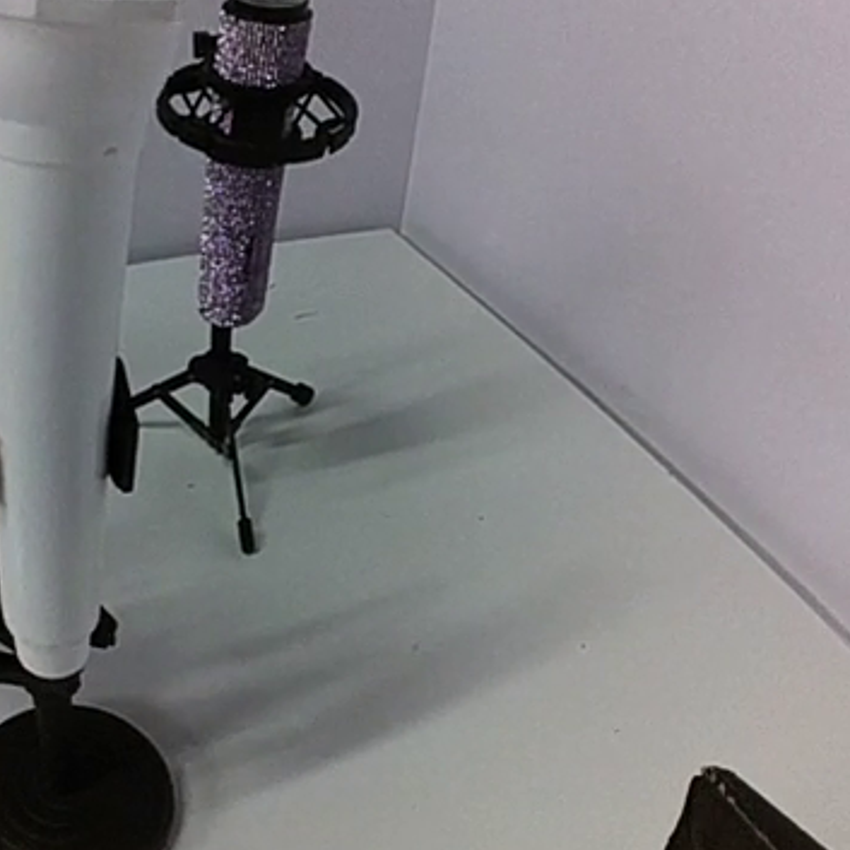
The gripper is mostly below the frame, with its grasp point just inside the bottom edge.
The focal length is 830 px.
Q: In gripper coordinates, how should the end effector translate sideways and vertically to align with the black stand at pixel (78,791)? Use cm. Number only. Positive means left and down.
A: [12.7, 24.7]
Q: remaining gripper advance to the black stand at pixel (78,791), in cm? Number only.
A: 19.4
